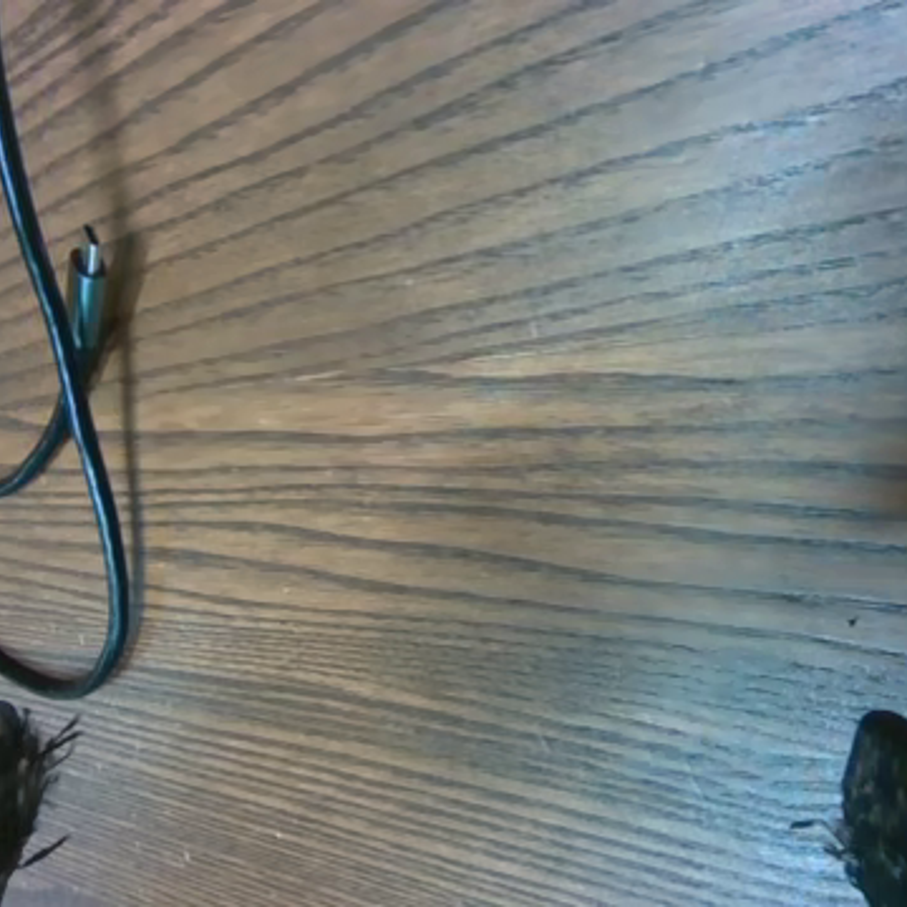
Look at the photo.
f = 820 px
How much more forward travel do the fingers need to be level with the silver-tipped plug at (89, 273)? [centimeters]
11.6 cm
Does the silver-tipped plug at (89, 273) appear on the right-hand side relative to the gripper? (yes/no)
No
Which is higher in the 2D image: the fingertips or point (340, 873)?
The fingertips
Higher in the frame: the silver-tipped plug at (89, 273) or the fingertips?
The silver-tipped plug at (89, 273)
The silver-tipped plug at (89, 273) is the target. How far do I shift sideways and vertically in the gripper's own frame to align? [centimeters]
Left: 8.5 cm and up: 3.0 cm
